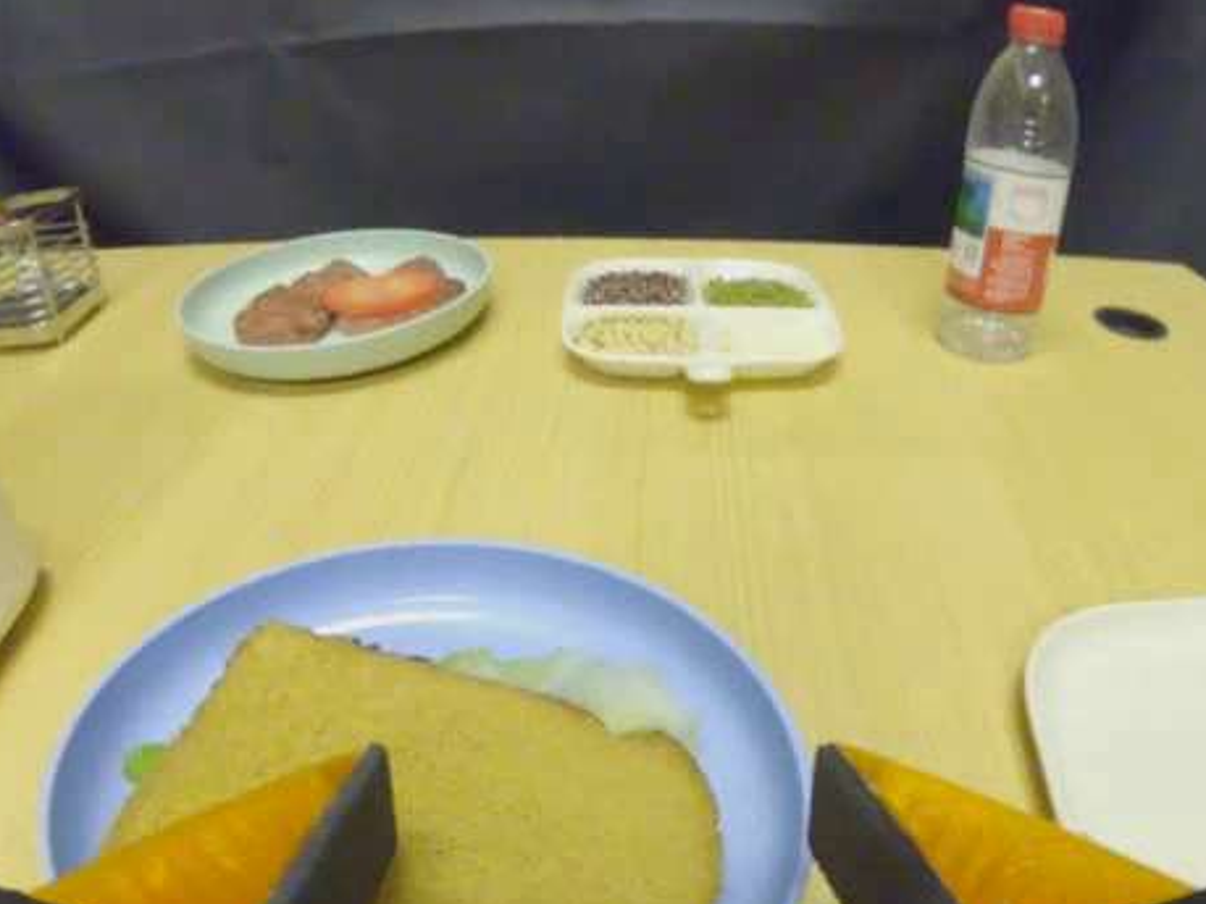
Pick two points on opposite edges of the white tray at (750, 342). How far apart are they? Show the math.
Physical size ≈ 16.5 cm
Edge pixels: (560, 320), (836, 320)
Size in pixels = 836 - 560 = 276 px
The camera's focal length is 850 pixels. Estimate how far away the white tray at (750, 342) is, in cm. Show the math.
Distance = focal length × physical size / size in pixels = 850 × 16.5 / 276 = 50.8 cm
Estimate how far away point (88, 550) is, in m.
0.300
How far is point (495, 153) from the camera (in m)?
0.751
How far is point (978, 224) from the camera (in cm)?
44.3
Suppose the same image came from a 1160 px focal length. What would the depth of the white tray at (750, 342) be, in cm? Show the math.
Distance = focal length × physical size / size in pixels = 1160 × 16.5 / 276 = 69.3 cm
